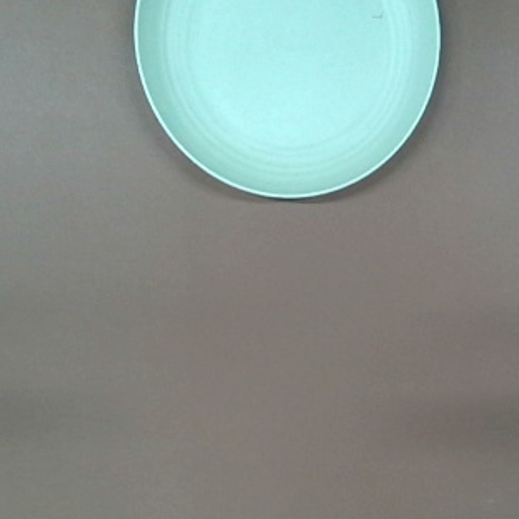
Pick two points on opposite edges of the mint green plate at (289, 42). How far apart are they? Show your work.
True span ≈ 22.4 cm
Edge pixels: (139, 64), (438, 64)
Apparent span = 438 - 139 = 299 px
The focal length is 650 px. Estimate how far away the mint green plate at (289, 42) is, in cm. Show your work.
Distance from the camera = focal length × true span / apparent span = 650 × 22.4 / 299 = 48.7 cm
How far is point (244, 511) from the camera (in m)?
0.592
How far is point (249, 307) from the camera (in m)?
0.547
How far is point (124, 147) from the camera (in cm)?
51.4
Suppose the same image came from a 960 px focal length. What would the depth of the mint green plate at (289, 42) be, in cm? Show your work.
Distance from the camera = focal length × true span / apparent span = 960 × 22.4 / 299 = 71.9 cm
